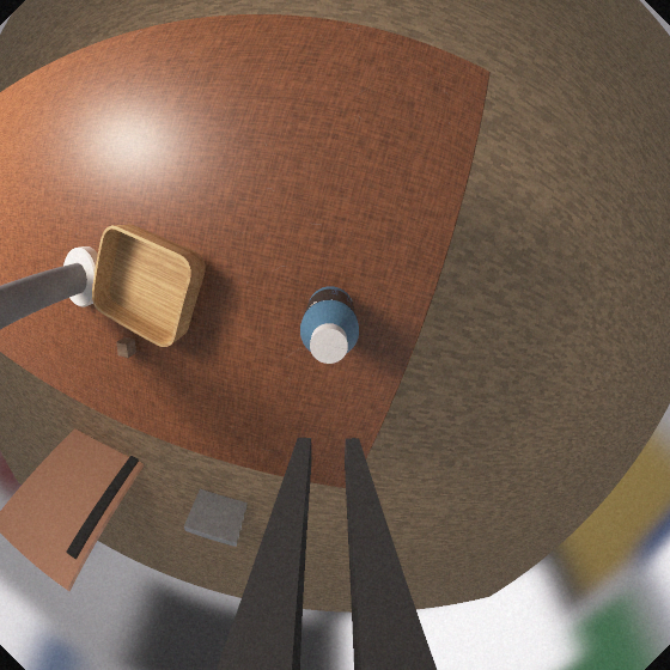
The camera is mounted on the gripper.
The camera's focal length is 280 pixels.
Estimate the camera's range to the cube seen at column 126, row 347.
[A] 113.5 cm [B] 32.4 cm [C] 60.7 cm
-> B
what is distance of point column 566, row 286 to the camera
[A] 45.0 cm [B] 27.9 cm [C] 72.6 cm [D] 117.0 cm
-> D
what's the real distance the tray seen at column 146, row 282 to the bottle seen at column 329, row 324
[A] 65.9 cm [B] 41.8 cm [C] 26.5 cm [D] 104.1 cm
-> C
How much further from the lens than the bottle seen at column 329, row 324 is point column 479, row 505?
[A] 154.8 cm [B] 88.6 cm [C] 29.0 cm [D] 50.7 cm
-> A
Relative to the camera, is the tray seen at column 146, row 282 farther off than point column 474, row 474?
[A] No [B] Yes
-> A
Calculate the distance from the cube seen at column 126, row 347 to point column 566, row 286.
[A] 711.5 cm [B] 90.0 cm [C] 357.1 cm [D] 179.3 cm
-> D
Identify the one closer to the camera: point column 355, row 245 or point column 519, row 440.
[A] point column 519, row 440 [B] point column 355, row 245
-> B
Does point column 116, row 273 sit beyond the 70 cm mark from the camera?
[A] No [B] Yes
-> A
